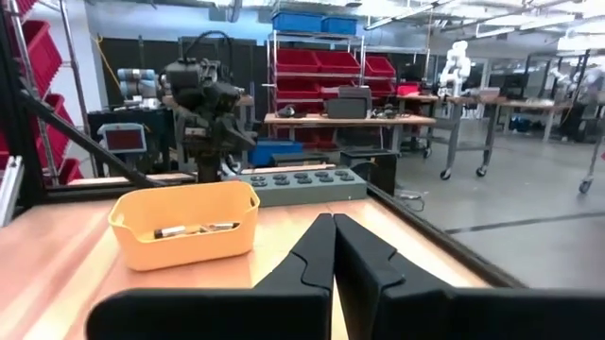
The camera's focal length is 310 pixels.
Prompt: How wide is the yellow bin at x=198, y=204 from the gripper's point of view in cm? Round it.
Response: Approx. 19 cm.

